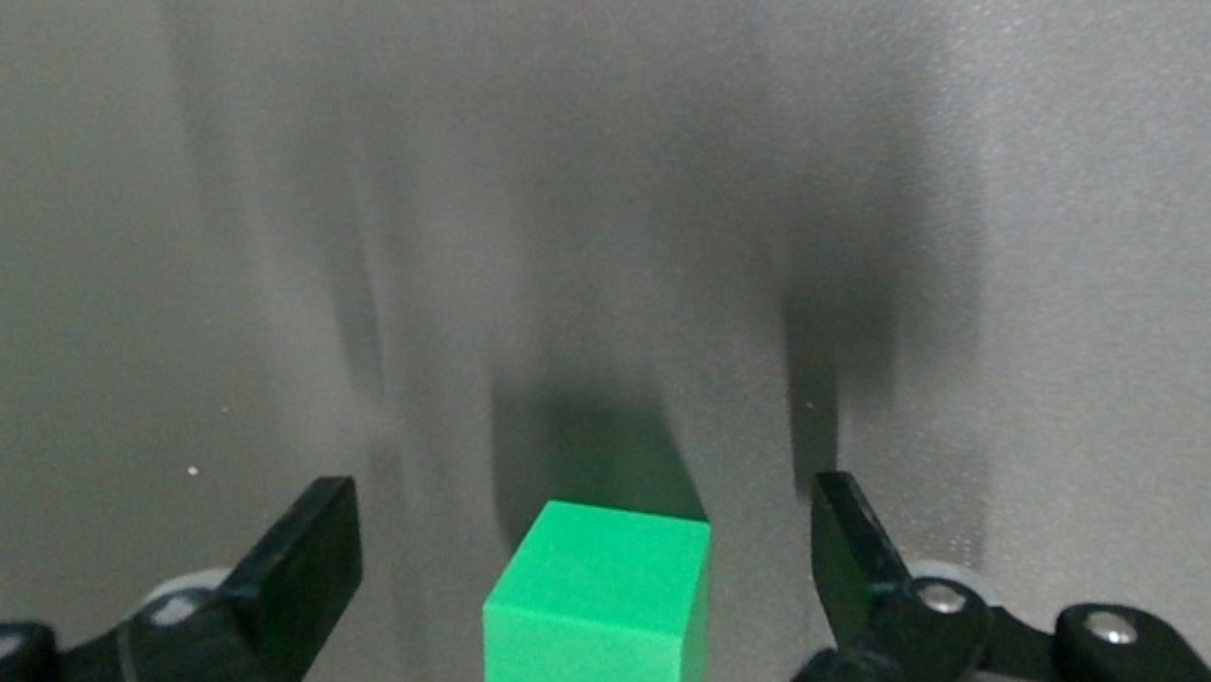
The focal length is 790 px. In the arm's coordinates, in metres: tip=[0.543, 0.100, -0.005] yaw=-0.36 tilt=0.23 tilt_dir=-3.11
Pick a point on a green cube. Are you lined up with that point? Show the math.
Green cube: at (597, 607)
Spot straight below the gripper: (587, 527)
Gap right in the picture ≈ 0.010 m
Gap up in the picture ≈ 0.003 m
Picture right, in the arm's axes = (cos(yaw), sin(yaw)) = (cos(-0.36), sin(-0.36)) = (0.936, -0.352)
Picture up, in the arm's axes = (-sin(yaw), cos(yaw)) = (0.352, 0.936)
Move = gap right × picture right + gap up × picture up = 0.010 × (0.936, -0.352) + 0.003 × (0.352, 0.936) = (0.010, -0.001) m
Goal = tip + move = (0.543, 0.100) + (0.010, -0.001) = (0.553, 0.099) m
Distance to move = √(0.010² + (-0.001)²) = 0.010 m
Lined up (within 0.02 m)? 0.010 < 0.02, so yes
